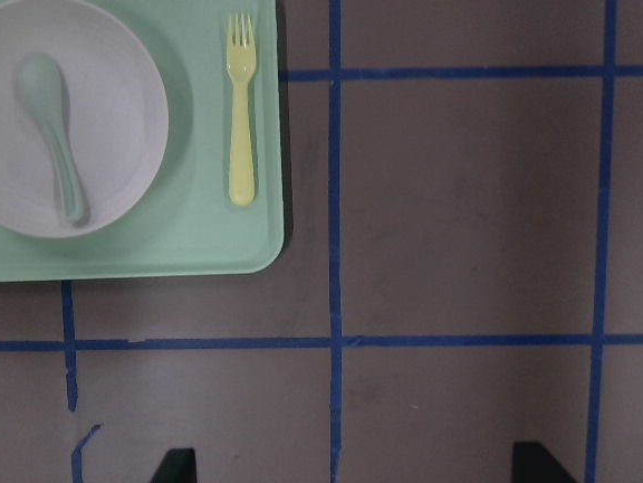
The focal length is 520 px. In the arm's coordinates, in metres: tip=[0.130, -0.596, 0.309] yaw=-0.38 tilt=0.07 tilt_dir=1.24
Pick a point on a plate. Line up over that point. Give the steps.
Plate: at (117, 109)
Spot straight below the gripper: (330, 323)
Offset right in the picture ≈ -0.177 m
Offset up in the picture ≈ 0.189 m
Picture right, in the arm's axes = (cos(yaw), sin(yaw)) = (cos(-0.38), sin(-0.38)) = (0.929, -0.371)
Picture up, in the arm's axes = (-sin(yaw), cos(yaw)) = (0.371, 0.929)
Move = offset right × picture right + offset up × picture up = -0.177 × (0.929, -0.371) + 0.189 × (0.371, 0.929) = (-0.094, 0.241) m
New position = tip + move = (0.130, -0.596) + (-0.094, 0.241) = (0.036, -0.355) m
Length of the move = √((-0.094)² + 0.241²) = 0.259 m
Lined up to begin with (within 0.02 m)? 0.259 ≥ 0.02, so no
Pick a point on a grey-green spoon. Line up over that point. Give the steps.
Grey-green spoon: at (38, 75)
Spot straight below the gripper: (330, 323)
Offset right in the picture ≈ -0.242 m
Offset up in the picture ≈ 0.218 m
Picture right, in the arm's axes = (cos(yaw), sin(yaw)) = (cos(-0.38), sin(-0.38)) = (0.929, -0.371)
Picture up, in the arm's axes = (-sin(yaw), cos(yaw)) = (0.371, 0.929)
Move = offset right × picture right + offset up × picture up = -0.242 × (0.929, -0.371) + 0.218 × (0.371, 0.929) = (-0.144, 0.292) m
New position = tip + move = (0.130, -0.596) + (-0.144, 0.292) = (-0.014, -0.304) m
Length of the move = √((-0.144)² + 0.292²) = 0.326 m
Lined up to begin with (within 0.02 m)? 0.326 ≥ 0.02, so no
